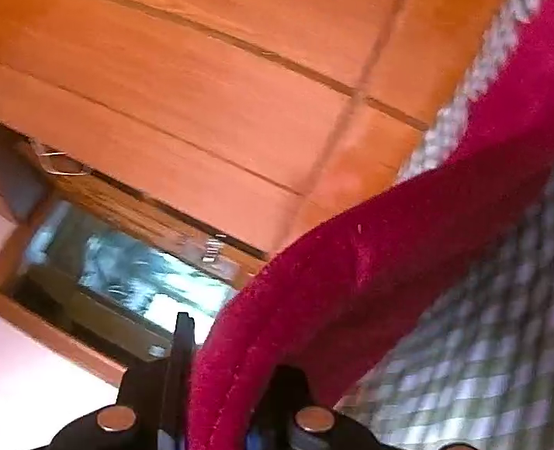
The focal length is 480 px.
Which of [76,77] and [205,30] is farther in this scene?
[76,77]

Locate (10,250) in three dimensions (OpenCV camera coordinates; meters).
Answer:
(-1.900, 0.198, 3.058)

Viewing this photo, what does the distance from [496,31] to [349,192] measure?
0.548 m

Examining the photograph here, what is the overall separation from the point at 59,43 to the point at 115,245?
277.0cm

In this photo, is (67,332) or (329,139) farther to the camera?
(67,332)

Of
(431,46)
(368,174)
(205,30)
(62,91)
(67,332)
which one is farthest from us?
(67,332)

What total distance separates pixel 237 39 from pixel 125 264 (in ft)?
10.131

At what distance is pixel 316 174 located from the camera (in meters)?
1.041

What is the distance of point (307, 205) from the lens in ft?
3.800

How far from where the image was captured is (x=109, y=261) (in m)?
3.575

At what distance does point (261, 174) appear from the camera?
113.0 cm

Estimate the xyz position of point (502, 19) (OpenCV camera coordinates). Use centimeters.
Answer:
(30.0, -25.8, 53.0)

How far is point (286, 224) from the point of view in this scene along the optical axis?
1.274 m

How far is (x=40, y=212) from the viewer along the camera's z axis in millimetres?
3152

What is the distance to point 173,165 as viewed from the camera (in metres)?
1.259

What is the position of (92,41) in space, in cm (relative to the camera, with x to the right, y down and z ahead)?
(-39.6, -40.7, 94.4)

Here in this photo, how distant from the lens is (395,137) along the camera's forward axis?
845 mm

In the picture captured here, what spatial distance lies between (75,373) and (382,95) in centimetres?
298.9

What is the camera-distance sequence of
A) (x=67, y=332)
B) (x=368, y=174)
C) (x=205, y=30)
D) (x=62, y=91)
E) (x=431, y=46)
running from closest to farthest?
(x=431, y=46), (x=205, y=30), (x=368, y=174), (x=62, y=91), (x=67, y=332)

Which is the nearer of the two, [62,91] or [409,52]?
[409,52]

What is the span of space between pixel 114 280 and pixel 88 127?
2.518 metres

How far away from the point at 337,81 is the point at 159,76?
0.400m

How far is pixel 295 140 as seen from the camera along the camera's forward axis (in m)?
0.972
